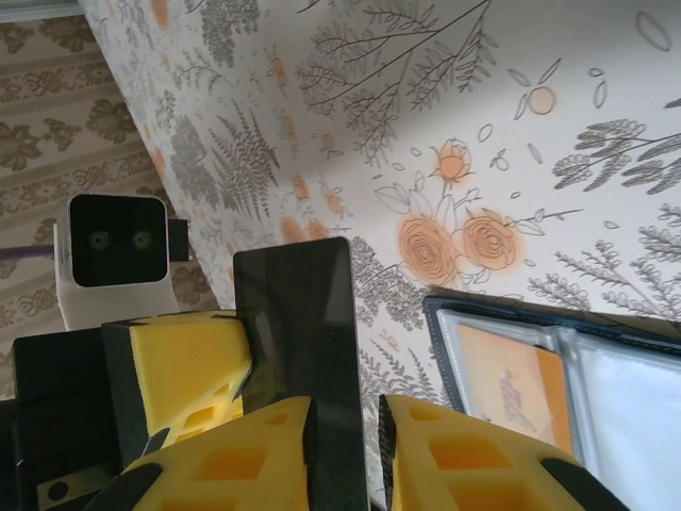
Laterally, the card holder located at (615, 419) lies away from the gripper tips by 10.6 centimeters right.
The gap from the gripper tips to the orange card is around 12.9 centimeters.
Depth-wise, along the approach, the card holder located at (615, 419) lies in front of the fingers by 4.8 centimeters.
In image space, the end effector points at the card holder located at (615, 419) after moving down.
